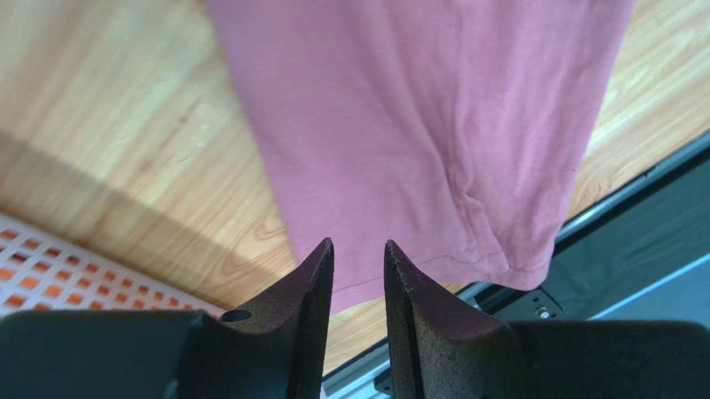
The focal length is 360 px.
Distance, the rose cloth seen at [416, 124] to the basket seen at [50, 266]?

roughly 21.9 cm

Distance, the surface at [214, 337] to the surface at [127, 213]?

roughly 22.4 cm

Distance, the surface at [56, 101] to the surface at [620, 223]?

roughly 38.8 cm

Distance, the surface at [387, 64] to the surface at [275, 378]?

roughly 17.1 cm

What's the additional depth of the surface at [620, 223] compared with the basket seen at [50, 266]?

roughly 9.8 cm

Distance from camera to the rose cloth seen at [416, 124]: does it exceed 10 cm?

yes

